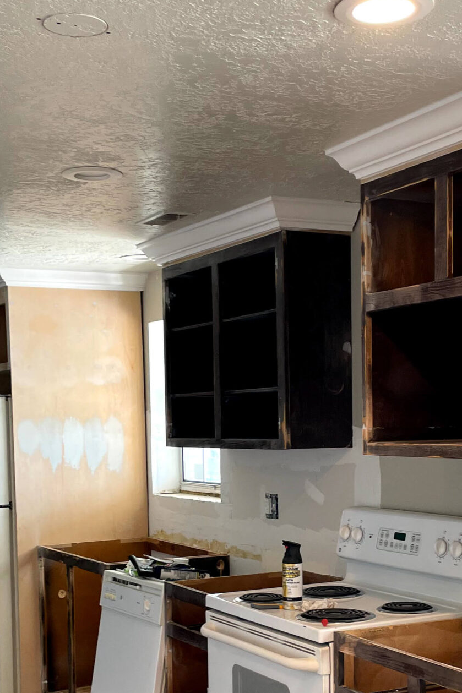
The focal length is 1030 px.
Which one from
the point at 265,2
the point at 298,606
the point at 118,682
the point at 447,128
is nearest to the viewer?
the point at 265,2

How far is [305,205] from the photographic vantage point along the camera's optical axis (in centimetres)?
379

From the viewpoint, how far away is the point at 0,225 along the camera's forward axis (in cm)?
423

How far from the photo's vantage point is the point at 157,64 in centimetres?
235

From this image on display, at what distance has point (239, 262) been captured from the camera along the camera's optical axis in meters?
4.15

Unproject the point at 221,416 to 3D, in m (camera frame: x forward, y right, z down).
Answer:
(4.18, -0.04, 0.29)

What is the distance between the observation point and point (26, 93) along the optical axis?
2546 mm

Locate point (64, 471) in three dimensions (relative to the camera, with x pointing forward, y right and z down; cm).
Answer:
(540, -87, 66)

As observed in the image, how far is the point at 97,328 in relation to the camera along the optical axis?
5.54 metres

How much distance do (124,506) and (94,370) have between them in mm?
747

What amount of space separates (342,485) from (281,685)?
105cm

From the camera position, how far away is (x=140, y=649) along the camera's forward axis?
405 cm

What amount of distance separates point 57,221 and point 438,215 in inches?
75.0

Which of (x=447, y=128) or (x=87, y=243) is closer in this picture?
(x=447, y=128)

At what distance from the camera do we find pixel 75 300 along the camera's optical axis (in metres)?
5.49

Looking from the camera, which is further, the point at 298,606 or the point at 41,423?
the point at 41,423

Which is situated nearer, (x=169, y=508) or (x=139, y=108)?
(x=139, y=108)

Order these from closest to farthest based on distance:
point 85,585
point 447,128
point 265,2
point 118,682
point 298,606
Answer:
point 265,2, point 447,128, point 298,606, point 118,682, point 85,585

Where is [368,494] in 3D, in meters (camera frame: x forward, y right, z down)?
(3.73, 0.51, 0.54)

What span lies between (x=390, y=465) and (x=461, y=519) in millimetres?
486

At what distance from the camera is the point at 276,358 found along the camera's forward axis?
13.2ft

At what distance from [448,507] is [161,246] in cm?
187

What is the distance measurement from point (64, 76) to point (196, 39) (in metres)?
0.38
